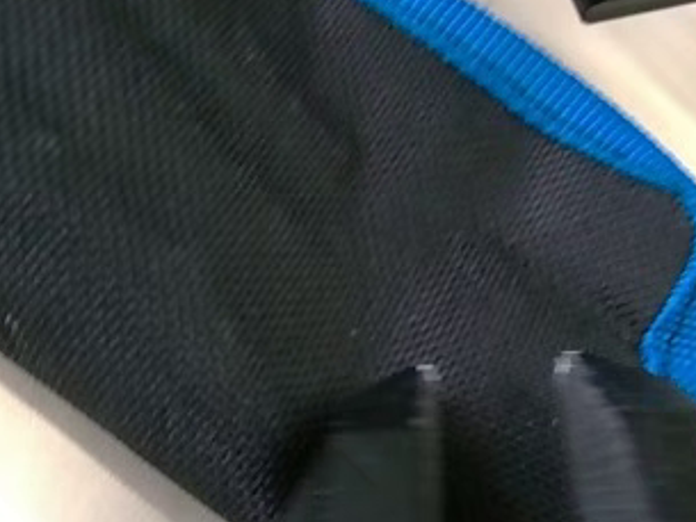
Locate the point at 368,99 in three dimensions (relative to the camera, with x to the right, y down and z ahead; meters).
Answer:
(0.003, -0.022, 0.125)

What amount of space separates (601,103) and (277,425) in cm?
6.7

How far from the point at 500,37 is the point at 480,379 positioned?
0.050 m

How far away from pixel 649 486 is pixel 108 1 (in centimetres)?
7.8

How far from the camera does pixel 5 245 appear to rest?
3.57 inches

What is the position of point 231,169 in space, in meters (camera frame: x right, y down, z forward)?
(-0.013, -0.010, 0.105)

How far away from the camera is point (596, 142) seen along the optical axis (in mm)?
126

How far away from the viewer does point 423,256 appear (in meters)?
0.117

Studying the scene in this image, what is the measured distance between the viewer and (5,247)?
91 mm

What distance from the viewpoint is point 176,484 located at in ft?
0.304

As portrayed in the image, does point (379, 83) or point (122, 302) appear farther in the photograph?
point (379, 83)

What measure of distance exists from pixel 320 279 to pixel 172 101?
0.085 ft

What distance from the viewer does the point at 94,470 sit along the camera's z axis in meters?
0.100

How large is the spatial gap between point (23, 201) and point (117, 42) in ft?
0.074

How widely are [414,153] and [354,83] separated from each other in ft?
0.041

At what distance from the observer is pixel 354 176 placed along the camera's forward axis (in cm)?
11.9

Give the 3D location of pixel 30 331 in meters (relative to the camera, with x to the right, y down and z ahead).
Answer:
(-0.031, 0.007, 0.091)

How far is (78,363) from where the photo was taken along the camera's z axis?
0.090 metres

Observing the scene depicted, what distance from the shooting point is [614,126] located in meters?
0.126

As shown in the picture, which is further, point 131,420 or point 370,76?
point 370,76
